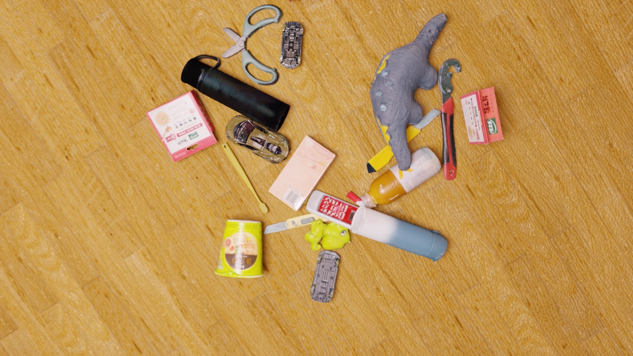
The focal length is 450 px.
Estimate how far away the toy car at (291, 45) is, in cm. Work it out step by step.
Opposite edges: (293, 21), (289, 68)
Physical size parallel to the image plane: about 10.7 cm
Apparent size = sqrt((293 - 289)^2 + (68 - 21)^2) = 47 px
Distance from the camera = focal length * physical size / apparent size = 450 * 10.7 / 47 = 102.4 cm
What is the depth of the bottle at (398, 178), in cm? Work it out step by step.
Opposite edges: (365, 204), (436, 155)
Physical size parallel to the image plane: about 19.4 cm
Apparent size = sqrt((436 - 365)^2 + (204 - 155)^2) = 86 px
Distance from the camera = focal length * physical size / apparent size = 450 * 19.4 / 86 = 101.5 cm
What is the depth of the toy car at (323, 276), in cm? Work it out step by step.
Opposite edges: (330, 250), (320, 302)
Physical size parallel to the image plane: about 12.2 cm
Apparent size = sqrt((330 - 320)^2 + (302 - 250)^2) = 53 px
Distance from the camera = focal length * physical size / apparent size = 450 * 12.2 / 53 = 103.6 cm
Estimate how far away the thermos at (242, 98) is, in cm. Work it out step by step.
Opposite edges: (187, 62), (284, 120)
Physical size parallel to the image plane: about 25.4 cm
Apparent size = sqrt((284 - 187)^2 + (120 - 62)^2) = 113 px
Distance from the camera = focal length * physical size / apparent size = 450 * 25.4 / 113 = 101.2 cm
